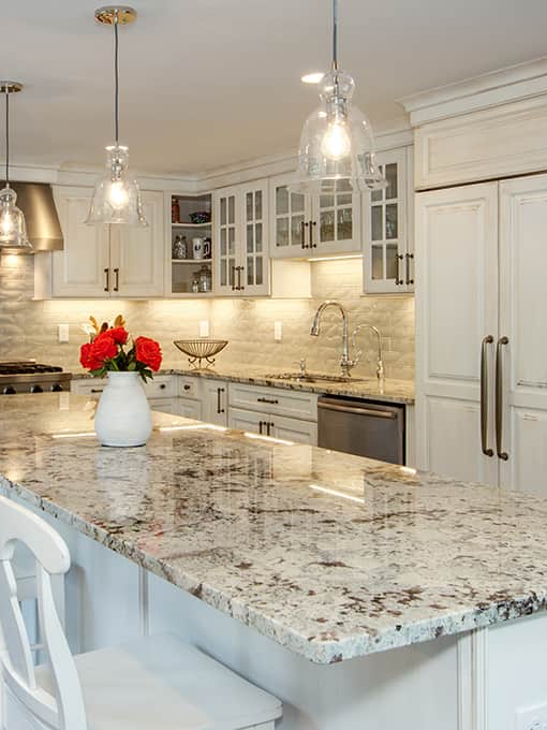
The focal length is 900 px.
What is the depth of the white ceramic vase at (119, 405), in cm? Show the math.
Edges: (123, 371), (123, 447)
Actual span ≈ 22.6 cm
Span in pixels = 447 - 371 = 76 px
Distance = focal length · actual span / span in pixels = 900 · 22.6 / 76 = 267.6 cm
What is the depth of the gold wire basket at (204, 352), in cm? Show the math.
Edges: (173, 343), (229, 343)
Actual span ≈ 39.3 cm
Span in pixels = 229 - 173 = 56 px
Distance = focal length · actual span / span in pixels = 900 · 39.3 / 56 = 631.6 cm
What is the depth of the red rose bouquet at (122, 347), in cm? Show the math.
Edges: (79, 349), (161, 348)
Actual span ≈ 24.4 cm
Span in pixels = √((161 - 79)² + (349 - 348)²) = 82 px
Distance = focal length · actual span / span in pixels = 900 · 24.4 / 82 = 267.8 cm
